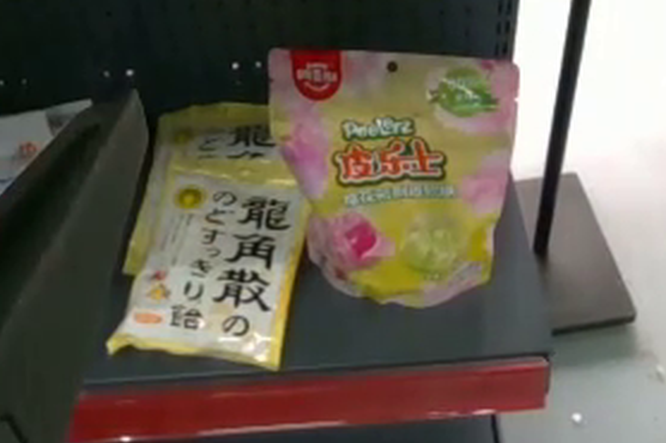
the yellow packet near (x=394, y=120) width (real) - 152mm
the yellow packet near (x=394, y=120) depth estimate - 545mm
